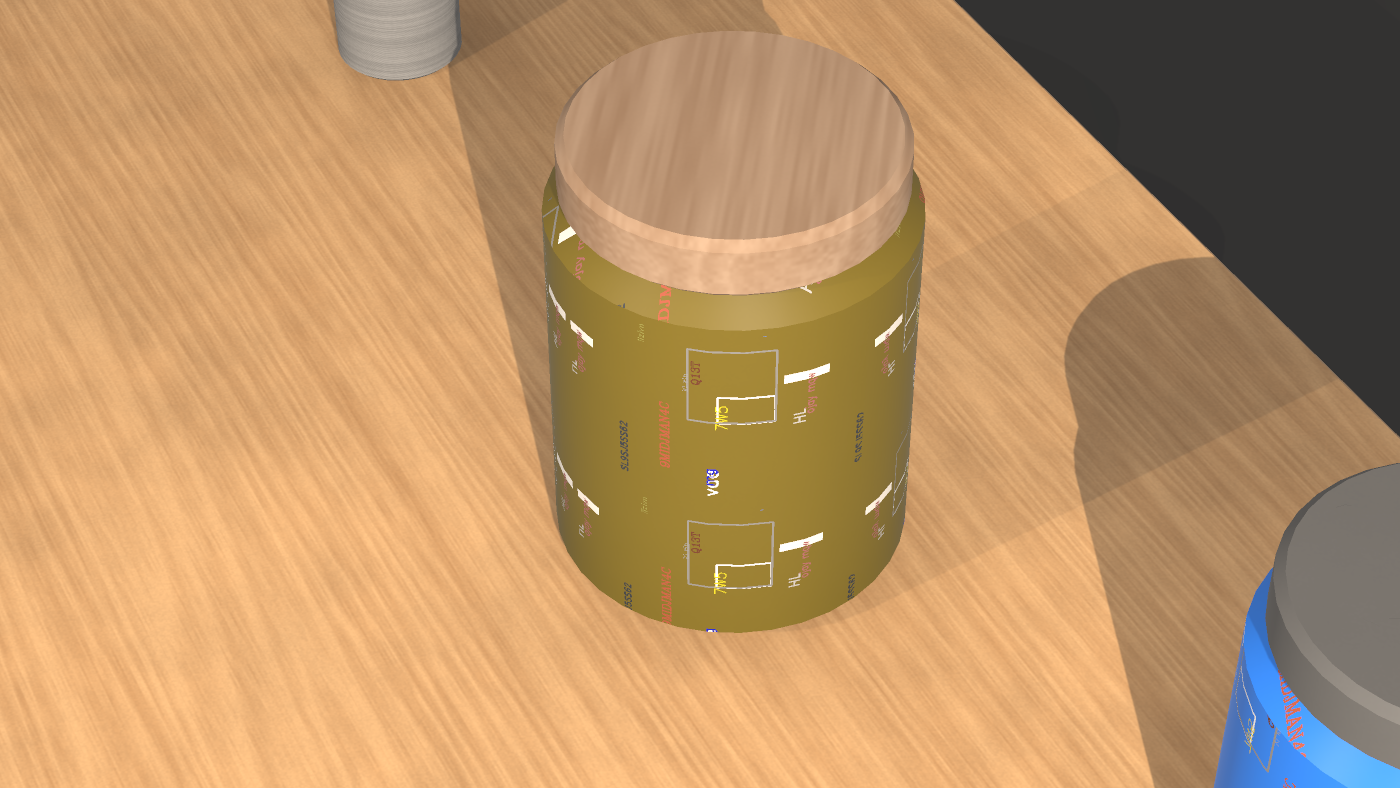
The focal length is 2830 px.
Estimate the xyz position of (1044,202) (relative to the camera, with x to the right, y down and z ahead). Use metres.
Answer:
(0.094, -0.052, 0.774)

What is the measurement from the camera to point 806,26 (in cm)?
83.4

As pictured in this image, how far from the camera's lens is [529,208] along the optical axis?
772 mm

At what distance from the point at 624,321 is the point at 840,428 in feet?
0.182

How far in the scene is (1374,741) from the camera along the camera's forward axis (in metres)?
0.507

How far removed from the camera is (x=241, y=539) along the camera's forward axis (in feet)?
2.229

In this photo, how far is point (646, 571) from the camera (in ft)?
2.107

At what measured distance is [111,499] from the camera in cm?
69.0

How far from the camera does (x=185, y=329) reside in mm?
735

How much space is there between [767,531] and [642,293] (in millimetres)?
69

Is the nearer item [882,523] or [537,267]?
[882,523]

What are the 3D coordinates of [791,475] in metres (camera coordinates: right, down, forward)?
(0.020, 0.018, 0.618)

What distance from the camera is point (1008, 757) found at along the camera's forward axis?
0.630m

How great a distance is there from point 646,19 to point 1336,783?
39.2 centimetres

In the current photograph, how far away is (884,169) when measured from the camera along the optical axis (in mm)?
594

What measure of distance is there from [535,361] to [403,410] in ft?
0.122

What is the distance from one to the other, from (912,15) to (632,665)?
0.269 m

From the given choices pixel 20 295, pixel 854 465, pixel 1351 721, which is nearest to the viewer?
pixel 1351 721

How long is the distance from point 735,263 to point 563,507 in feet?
0.345

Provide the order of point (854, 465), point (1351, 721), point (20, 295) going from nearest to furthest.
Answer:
point (1351, 721) → point (854, 465) → point (20, 295)

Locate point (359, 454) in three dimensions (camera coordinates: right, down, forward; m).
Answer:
(-0.084, 0.015, 0.701)

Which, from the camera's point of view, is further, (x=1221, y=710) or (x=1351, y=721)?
(x=1221, y=710)

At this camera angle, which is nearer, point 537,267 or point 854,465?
point 854,465
